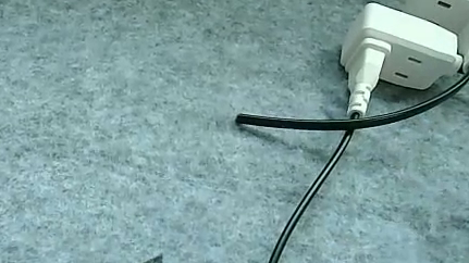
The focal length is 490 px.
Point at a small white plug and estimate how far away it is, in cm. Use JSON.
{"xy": [465, 7], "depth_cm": 25.6}
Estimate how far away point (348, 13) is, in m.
0.281
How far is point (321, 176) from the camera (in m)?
0.213
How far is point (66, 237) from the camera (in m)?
0.190
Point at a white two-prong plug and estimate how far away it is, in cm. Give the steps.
Position in the image: (392, 46)
Edge pixels: (371, 3), (406, 85)
Span in the image = √((406 - 371)² + (85 - 3)²) = 89 px
Physical span ≈ 4.4 cm
Depth = focal length × physical span / span in the image = 490 × 4.4 / 89 = 24.2 cm
